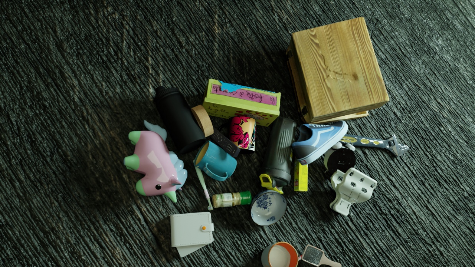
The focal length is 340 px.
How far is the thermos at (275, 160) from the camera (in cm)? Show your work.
Edges: (290, 119), (271, 189)
Actual size across the line of sight: about 22.1 cm
Size in the image = sqrt((290 - 271)^2 + (189 - 119)^2) = 73 px
Depth = focal length * actual size / size in the image = 340 * 22.1 / 73 = 102.9 cm
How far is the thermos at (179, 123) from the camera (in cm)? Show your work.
Edges: (161, 86), (195, 149)
Actual size across the line of sight: about 20.5 cm
Size in the image = sqrt((195 - 161)^2 + (149 - 86)^2) = 72 px
Depth = focal length * actual size / size in the image = 340 * 20.5 / 72 = 96.8 cm
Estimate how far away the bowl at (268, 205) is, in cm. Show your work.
Edges: (251, 207), (286, 207)
Actual size across the line of sight: about 10.4 cm
Size in the image = 286 - 251 = 35 px
Depth = focal length * actual size / size in the image = 340 * 10.4 / 35 = 101.0 cm
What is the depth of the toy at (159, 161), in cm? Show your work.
Edges: (134, 131), (173, 202)
Actual size across the line of sight: about 22.5 cm
Size in the image = sqrt((173 - 134)^2 + (202 - 131)^2) = 81 px
Depth = focal length * actual size / size in the image = 340 * 22.5 / 81 = 94.4 cm
